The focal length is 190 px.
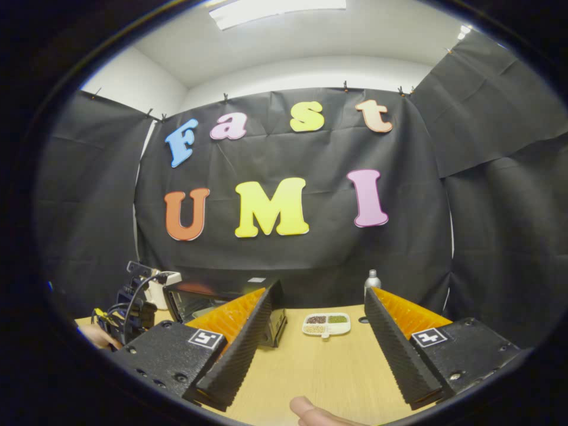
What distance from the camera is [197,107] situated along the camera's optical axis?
3.424 feet

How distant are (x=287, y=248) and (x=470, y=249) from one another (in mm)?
845

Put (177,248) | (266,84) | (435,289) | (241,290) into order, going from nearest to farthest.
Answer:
(241,290), (435,289), (177,248), (266,84)

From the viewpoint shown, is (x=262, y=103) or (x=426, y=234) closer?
(x=426, y=234)

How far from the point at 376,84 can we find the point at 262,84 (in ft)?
2.668

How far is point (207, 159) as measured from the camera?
3.206 ft

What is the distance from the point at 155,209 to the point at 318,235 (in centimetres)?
95.9

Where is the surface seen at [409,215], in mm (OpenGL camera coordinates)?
(572, -8, -739)

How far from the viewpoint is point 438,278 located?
643 millimetres

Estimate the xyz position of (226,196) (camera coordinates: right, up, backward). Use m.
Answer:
(-0.291, 0.092, -0.918)

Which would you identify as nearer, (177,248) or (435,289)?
(435,289)

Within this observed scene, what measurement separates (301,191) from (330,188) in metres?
0.132

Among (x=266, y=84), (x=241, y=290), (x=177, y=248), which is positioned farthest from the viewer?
(x=266, y=84)

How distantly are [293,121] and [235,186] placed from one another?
19.71 inches

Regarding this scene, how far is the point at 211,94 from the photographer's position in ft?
3.687

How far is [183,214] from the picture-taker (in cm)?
94.5

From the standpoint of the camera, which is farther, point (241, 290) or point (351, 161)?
point (351, 161)

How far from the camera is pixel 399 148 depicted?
776 millimetres

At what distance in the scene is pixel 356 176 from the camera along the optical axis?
2.661ft

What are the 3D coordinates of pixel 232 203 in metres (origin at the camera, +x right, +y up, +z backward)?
(-0.255, 0.051, -0.906)

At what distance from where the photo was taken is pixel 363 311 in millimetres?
579

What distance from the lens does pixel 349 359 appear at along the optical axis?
1.022ft

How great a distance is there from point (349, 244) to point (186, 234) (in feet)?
2.701
